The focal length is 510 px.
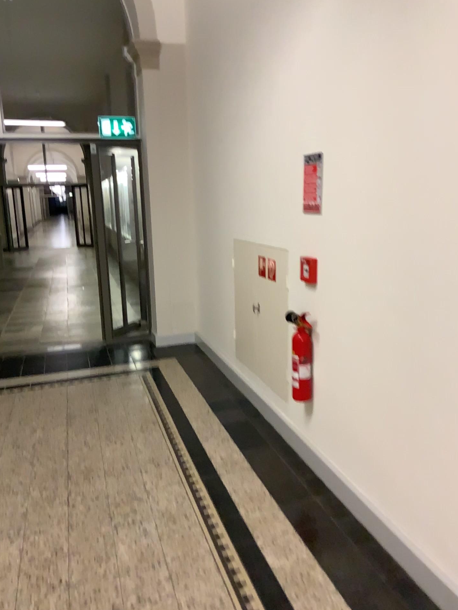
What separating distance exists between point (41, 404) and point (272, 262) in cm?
220

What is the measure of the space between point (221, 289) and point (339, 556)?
2678 millimetres

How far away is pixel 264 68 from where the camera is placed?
3.15 m

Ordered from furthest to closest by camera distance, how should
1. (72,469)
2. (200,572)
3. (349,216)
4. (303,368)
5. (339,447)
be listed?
(72,469) → (303,368) → (339,447) → (349,216) → (200,572)

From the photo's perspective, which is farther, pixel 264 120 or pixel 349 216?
pixel 264 120

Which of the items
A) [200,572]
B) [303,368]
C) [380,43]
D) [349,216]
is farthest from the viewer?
[303,368]

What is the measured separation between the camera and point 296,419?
3.08 m

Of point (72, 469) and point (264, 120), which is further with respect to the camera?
point (264, 120)

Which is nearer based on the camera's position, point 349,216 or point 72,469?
point 349,216

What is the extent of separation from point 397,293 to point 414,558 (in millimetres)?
1055

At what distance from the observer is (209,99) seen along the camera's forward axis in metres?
4.48

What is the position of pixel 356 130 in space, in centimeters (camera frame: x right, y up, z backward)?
(56, 77, -224)

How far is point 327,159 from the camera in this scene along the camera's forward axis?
2526 mm

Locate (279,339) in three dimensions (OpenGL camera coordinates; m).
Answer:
(0.32, -0.22, -3.28)

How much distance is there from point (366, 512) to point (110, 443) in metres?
1.71

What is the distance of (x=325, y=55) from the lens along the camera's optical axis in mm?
2427

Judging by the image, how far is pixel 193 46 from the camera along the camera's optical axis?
16.1 feet

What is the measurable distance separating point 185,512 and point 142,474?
48 cm

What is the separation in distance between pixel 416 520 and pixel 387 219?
121 cm

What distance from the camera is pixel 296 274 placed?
296cm

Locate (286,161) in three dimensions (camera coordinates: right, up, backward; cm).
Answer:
(34, 84, -297)

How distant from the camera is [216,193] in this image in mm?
4509

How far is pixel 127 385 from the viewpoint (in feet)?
14.5
